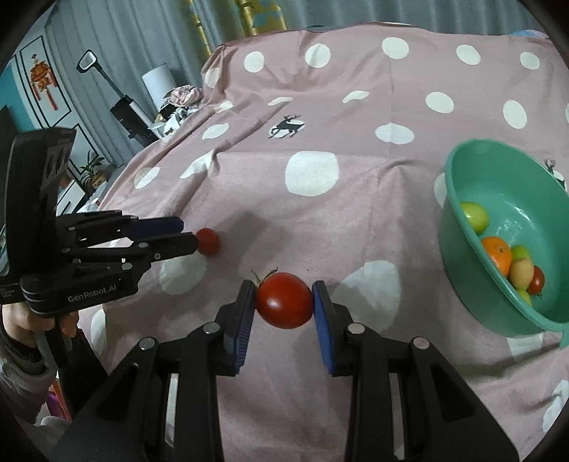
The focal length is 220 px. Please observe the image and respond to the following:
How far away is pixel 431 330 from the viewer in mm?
126

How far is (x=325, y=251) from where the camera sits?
0.201 meters

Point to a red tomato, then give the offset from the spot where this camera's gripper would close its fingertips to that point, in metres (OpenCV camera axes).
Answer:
[283, 300], offset (-0.002, -0.003, -0.026)

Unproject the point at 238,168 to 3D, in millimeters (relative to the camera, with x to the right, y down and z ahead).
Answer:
(-69, -92, 301)

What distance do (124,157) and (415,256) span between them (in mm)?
2370

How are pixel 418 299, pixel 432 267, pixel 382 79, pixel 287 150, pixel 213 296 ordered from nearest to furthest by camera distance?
pixel 418 299 → pixel 432 267 → pixel 213 296 → pixel 287 150 → pixel 382 79

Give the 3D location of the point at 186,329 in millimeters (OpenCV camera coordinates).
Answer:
(-96, 94, 181)

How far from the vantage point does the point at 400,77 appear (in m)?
0.359

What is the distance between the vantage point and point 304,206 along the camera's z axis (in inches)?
9.63

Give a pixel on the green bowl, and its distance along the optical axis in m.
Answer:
(462, 227), 0.106 m

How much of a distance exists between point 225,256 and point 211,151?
0.184 metres

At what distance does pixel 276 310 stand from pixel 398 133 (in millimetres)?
341

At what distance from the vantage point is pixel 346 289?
171mm

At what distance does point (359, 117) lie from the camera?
35.1 centimetres

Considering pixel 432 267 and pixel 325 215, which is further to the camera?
pixel 325 215

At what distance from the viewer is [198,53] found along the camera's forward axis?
804 mm

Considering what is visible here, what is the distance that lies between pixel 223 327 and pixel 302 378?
0.091 metres

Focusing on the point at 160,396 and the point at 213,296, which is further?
the point at 213,296

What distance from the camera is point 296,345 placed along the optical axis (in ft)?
0.499
